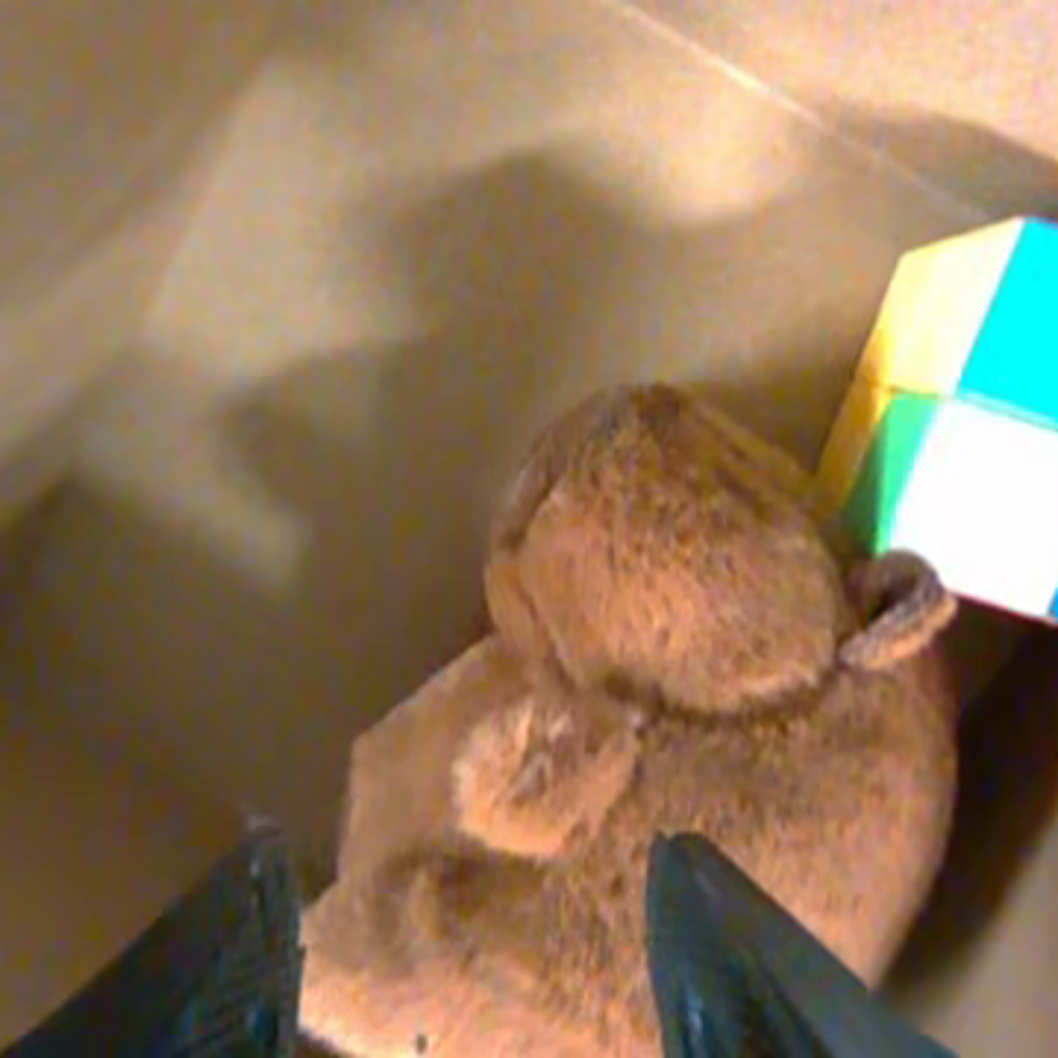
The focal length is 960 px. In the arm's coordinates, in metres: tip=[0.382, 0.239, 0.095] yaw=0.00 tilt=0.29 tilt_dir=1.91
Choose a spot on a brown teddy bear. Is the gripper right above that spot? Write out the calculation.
Brown teddy bear: at (703, 689)
Spot straight below the gripper: (502, 768)
Gap right in the image ≈ 0.026 m
Gap up in the image ≈ 0.009 m
Image right, in the arm's axes = (cos(yaw), sin(yaw)) = (cos(0.00), sin(0.00)) = (1.000, 0.000)
Image up, in the arm's axes = (-sin(yaw), cos(yaw)) = (0.000, 1.000)
Move = gap right × image right + gap up × image up = 0.026 × (1.000, 0.000) + 0.009 × (0.000, 1.000) = (0.026, 0.009) m
Target = tip + move = (0.382, 0.239) + (0.026, 0.009) = (0.408, 0.248) m
Length of the move = √(0.026² + 0.009²) = 0.028 m
Lined up (within 0.02 m)? 0.028 ≥ 0.02, so no
